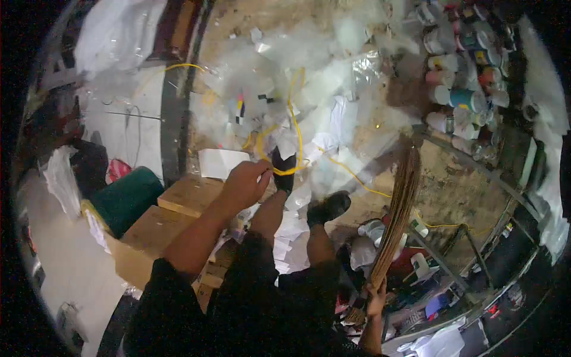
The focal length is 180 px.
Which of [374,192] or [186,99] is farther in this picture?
[374,192]

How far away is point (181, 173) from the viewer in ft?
3.09

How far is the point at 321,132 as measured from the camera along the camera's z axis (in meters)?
0.85

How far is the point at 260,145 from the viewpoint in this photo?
0.87m

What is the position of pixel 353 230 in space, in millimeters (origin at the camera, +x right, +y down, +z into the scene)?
(360, 344, 1084)

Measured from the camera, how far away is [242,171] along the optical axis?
364 mm

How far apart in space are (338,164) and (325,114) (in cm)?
27.5

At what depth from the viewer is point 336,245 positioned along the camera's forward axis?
1.11 m

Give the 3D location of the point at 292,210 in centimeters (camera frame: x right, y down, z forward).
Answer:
(-2.3, 20.8, 111.0)

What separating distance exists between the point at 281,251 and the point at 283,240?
13.6 centimetres

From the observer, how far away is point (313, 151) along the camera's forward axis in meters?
0.90

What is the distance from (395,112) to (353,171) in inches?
15.79

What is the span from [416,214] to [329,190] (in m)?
0.66

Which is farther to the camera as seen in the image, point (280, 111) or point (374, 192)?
point (374, 192)

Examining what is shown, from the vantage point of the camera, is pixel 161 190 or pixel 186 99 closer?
pixel 186 99

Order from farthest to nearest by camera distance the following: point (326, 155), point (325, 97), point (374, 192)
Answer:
point (374, 192), point (326, 155), point (325, 97)

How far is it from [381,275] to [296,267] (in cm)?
97.7

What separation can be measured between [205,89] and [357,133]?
81.0 cm

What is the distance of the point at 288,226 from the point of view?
116.2 centimetres

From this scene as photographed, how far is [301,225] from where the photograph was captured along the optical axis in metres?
1.11

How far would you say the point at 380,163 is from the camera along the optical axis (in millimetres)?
936

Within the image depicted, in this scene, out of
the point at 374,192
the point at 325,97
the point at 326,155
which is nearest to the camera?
the point at 325,97

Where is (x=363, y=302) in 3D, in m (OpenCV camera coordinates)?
(0.196, 0.368, 0.418)
